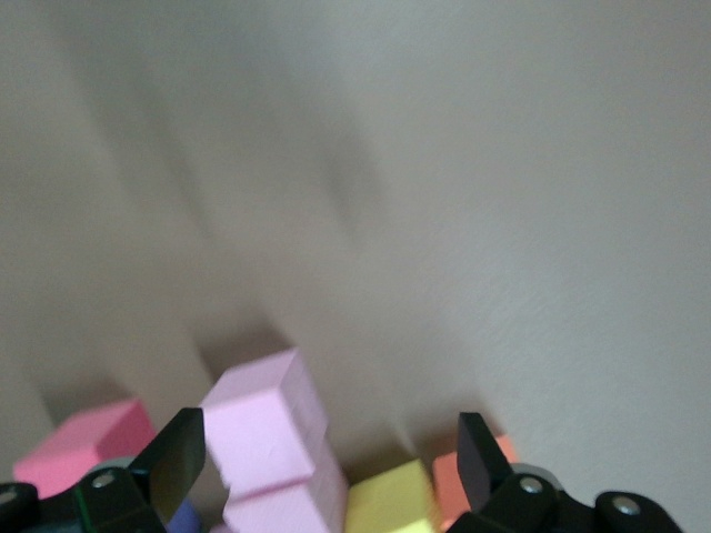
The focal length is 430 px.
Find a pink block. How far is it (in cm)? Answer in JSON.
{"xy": [114, 430], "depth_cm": 29.8}
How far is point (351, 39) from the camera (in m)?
0.260
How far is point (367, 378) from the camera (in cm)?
31.5
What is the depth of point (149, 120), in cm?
27.9
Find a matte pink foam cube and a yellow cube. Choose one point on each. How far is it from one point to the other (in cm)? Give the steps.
Matte pink foam cube: at (264, 415), depth ≈ 26.0 cm
Yellow cube: at (393, 502), depth ≈ 30.1 cm
Gap across the image ≈ 11.1 cm
Depth gap = 30.1 - 26.0 = 4.1 cm
Total distance = √(gap across the image² + depth gap²) = √(11.1² + 4.1²) = 11.8 cm
